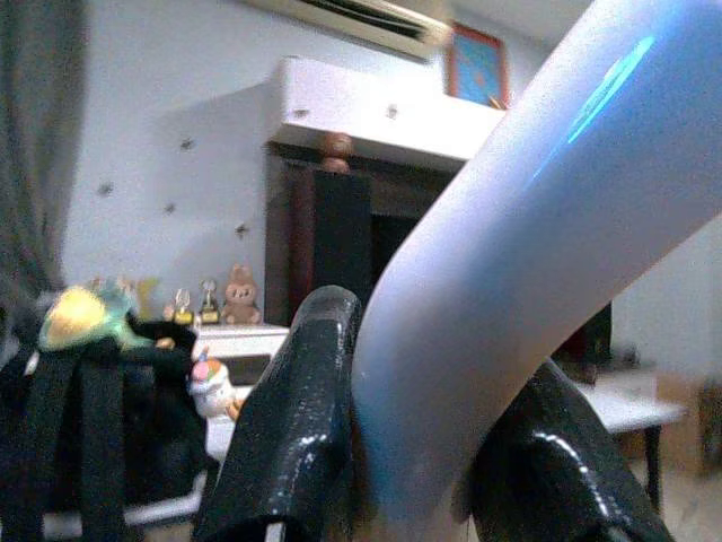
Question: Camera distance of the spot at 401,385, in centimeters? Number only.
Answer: 5.8

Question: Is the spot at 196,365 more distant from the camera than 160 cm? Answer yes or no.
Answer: no

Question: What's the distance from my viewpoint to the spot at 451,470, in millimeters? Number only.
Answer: 63

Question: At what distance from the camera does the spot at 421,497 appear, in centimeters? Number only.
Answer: 6.3

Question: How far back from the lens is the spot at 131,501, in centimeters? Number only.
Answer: 59.1

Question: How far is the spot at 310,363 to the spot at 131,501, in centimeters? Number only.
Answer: 67.0

